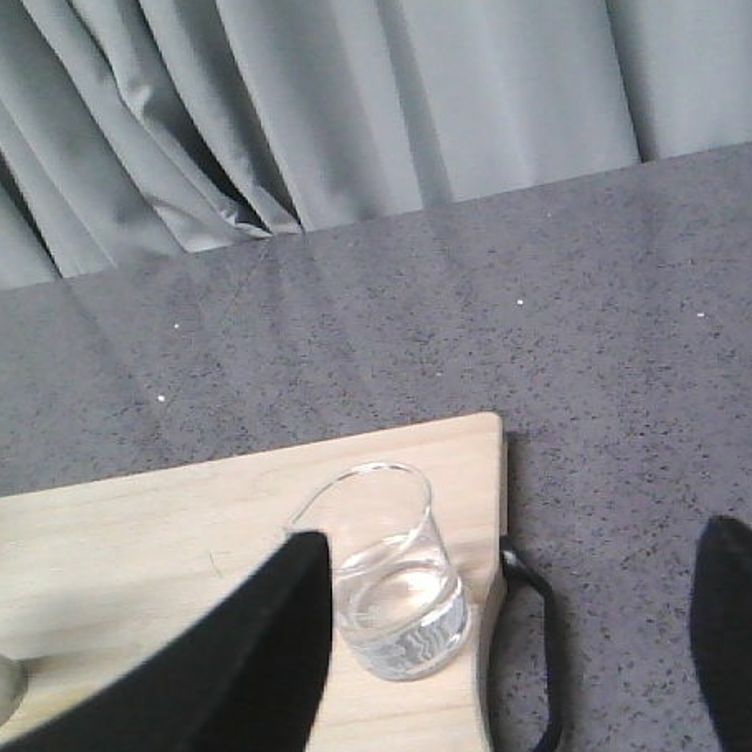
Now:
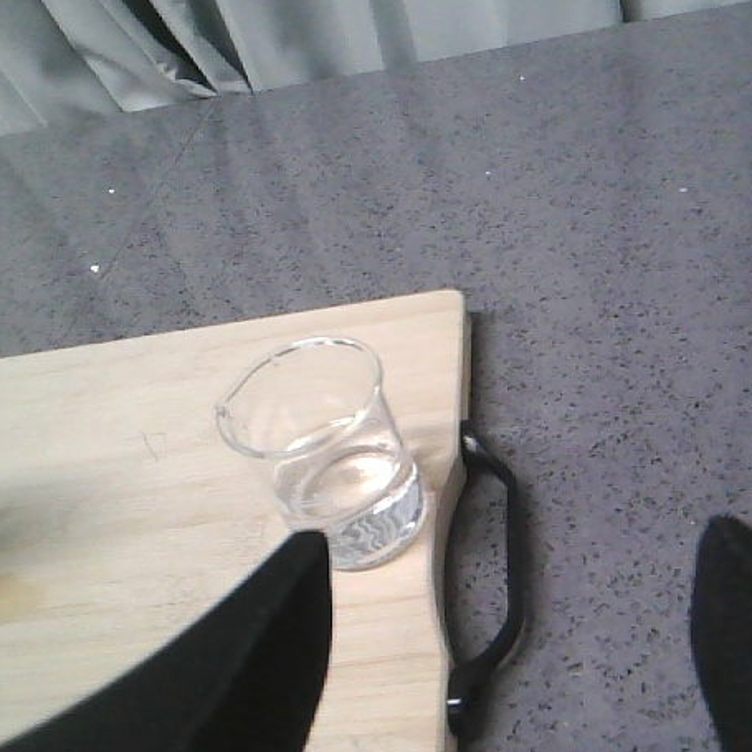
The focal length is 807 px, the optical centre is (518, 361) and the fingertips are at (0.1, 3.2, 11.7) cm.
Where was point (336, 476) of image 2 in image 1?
[388, 590]
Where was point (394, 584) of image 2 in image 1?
[442, 693]
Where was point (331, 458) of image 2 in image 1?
[383, 573]
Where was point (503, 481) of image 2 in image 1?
[540, 594]
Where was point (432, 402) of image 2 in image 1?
[473, 518]
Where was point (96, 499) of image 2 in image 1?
[166, 616]
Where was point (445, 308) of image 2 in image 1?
[483, 429]
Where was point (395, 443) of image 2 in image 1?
[442, 559]
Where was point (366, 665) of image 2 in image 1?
out of view
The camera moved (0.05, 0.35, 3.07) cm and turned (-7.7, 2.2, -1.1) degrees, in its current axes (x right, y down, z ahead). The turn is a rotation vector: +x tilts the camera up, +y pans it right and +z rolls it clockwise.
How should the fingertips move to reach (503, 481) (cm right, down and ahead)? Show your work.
Match in image 1: (540, 594)
Lens distortion: small
With the camera's turn undone = (540, 594) rotated by (7.7, -2.2, 1.1) degrees = (505, 480)
Disparity in x = 505 - 503 = 2 px, too small to triangulate
Depth by eye ≈ 28.6 cm
Right of the camera = (x - centre x) × depth / focal length = (503 - 518) × 28.6 / 807 = -0.5 cm
Down from the camera = (y - centre y) × depth / focal length = (481 - 361) × 28.6 / 807 = 4.3 cm
Offset = (right, down, depth) - fingertips = (-0.5, 4.3, 28.6) - (0.1, 3.2, 11.7) = (-0.6, 1.1, 16.9) cm
Would the fingertips close on that exact spot? no
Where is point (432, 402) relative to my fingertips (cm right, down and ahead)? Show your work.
Match in image 1: (473, 518)
Lens distortion: small
With the camera's turn undone = (473, 518) rotated by (7.7, -2.2, 1.1) degrees = (441, 407)
Disparity in x = 441 - 432 = 9 px, too small to triangulate
Depth by eye ≈ 31.0 cm
Right of the camera = (x - centre x) × depth / focal length = (432 - 518) × 31.0 / 807 = -3.3 cm
Down from the camera = (y - centre y) × depth / focal length = (402 - 361) × 31.0 / 807 = 1.6 cm
Offset = (right, down, depth) - fingertips = (-3.3, 1.6, 31.0) - (0.1, 3.2, 11.7) = (-3.4, -1.6, 19.3) cm
Would the fingertips close on that exact spot? no
